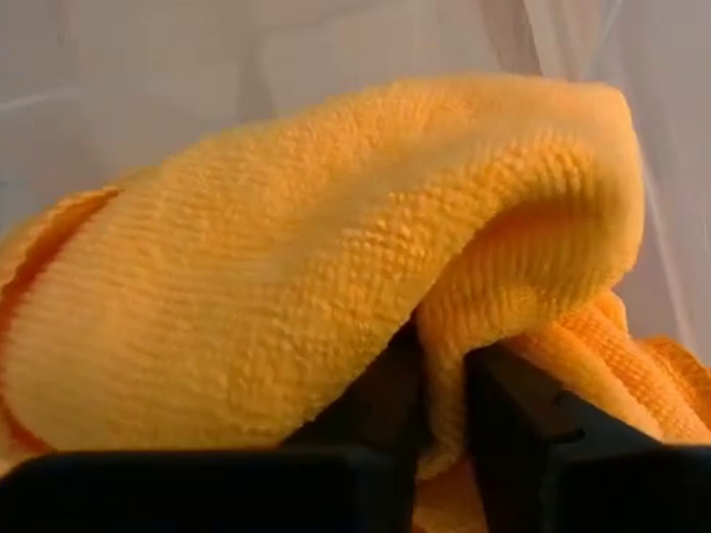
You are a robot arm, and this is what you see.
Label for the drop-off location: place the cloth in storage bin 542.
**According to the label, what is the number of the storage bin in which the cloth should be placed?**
The cloth should be placed in storage bin 542.

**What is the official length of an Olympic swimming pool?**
50 metres

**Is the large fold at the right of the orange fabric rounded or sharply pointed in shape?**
Rounded

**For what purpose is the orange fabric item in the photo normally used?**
Wiping and cleaning surfaces

**how far is the orange microfiber towel seen at (286, 267) away from the gripper tips
Use metres.**
~0.049 m

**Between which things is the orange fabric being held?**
The black gripper fingers

